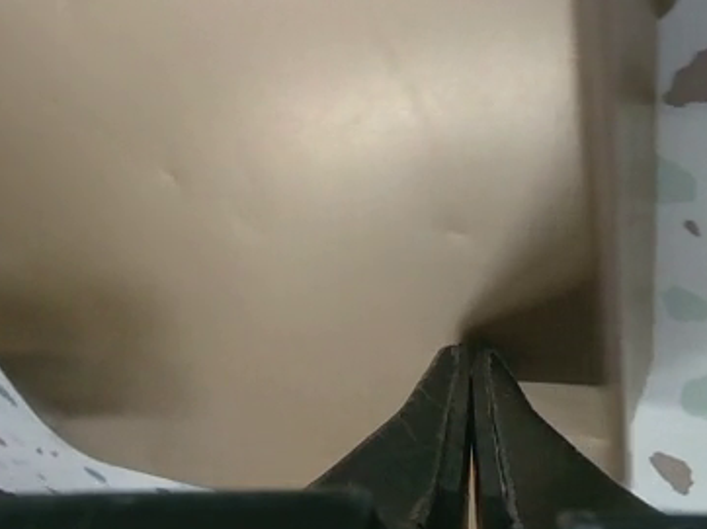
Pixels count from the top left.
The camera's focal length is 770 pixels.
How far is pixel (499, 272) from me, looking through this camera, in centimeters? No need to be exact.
About 13 cm
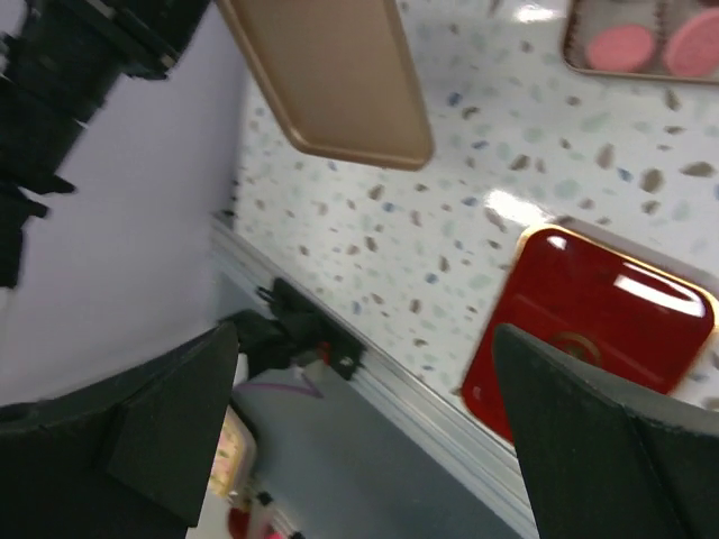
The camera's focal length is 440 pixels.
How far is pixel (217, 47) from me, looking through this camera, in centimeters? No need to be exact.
About 64 cm
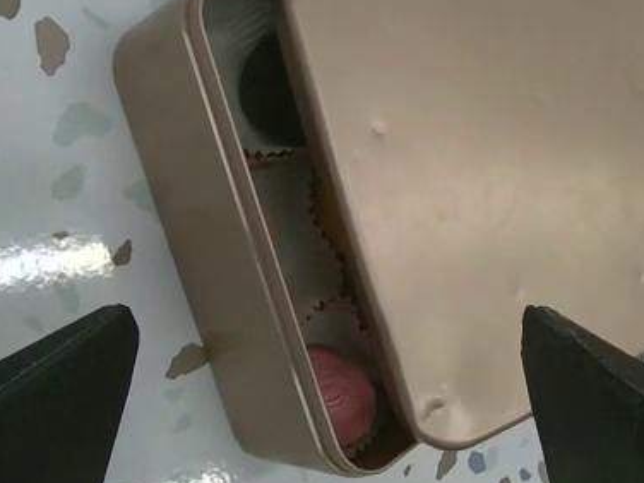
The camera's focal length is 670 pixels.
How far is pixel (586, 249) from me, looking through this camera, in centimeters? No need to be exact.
About 25 cm
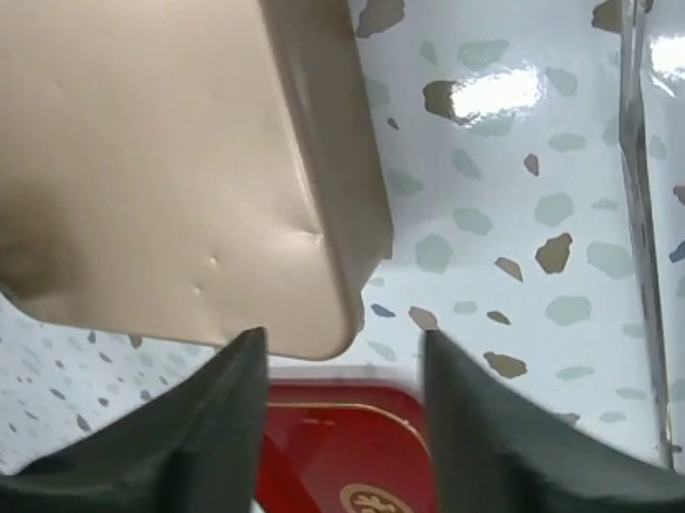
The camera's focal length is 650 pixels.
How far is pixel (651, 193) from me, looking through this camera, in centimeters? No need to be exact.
About 21 cm
